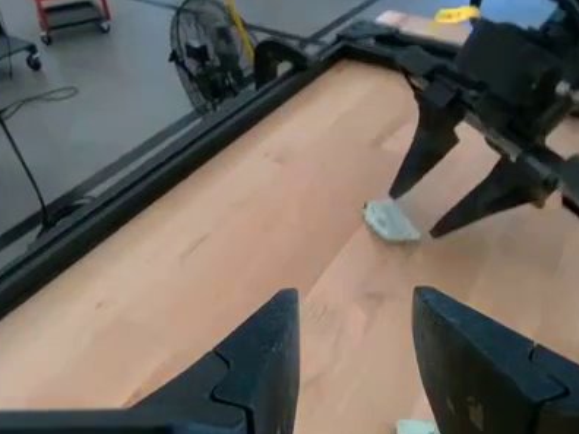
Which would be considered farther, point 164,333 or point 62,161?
point 62,161

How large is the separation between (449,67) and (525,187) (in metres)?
0.097

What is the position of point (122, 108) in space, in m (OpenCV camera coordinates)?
(-0.780, -0.505, 2.244)

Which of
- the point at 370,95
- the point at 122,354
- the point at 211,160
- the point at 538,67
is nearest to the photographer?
the point at 538,67

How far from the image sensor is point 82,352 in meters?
0.292

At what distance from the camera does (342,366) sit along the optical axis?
277 mm

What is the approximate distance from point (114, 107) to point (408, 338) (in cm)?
224.1

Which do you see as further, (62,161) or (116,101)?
(116,101)

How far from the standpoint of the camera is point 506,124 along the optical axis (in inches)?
11.52

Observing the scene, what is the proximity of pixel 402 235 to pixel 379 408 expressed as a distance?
13.8 centimetres

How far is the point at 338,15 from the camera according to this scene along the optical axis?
2.989 meters

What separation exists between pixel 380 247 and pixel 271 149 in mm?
155

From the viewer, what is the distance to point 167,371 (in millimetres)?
280

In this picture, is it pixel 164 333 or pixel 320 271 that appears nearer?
pixel 164 333

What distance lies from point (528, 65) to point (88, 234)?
1.031ft

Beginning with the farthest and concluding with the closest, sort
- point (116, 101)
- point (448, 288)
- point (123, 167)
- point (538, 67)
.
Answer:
point (116, 101) → point (123, 167) → point (448, 288) → point (538, 67)

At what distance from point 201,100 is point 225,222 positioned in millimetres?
1492

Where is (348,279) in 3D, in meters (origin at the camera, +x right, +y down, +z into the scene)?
(0.041, 0.043, 0.326)

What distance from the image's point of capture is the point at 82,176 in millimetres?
1873

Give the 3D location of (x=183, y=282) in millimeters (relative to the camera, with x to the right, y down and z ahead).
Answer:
(-73, 45, 329)

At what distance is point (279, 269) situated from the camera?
1.100 feet

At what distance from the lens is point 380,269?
33.1 cm

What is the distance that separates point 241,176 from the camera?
1.366ft
